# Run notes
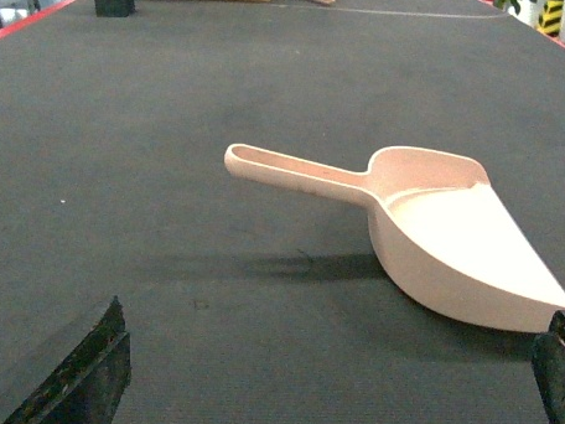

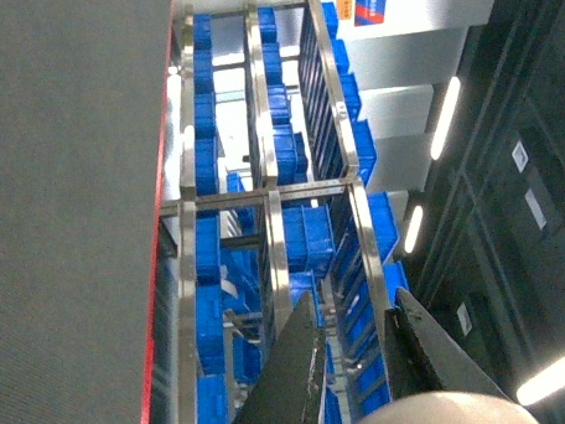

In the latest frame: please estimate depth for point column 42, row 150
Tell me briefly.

It's roughly 16.3in from the lens.

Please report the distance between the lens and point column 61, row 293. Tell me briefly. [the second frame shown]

16.8in or so.

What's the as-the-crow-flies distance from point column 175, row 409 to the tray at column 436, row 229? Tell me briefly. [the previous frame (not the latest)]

They're about 11.4in apart.

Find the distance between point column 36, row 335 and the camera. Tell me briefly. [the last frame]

15.0in, roughly.

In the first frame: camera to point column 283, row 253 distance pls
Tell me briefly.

It's about 17.7in away.

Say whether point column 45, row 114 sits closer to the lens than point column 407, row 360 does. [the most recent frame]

no

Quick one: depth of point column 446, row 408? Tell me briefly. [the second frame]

2.7in or so.

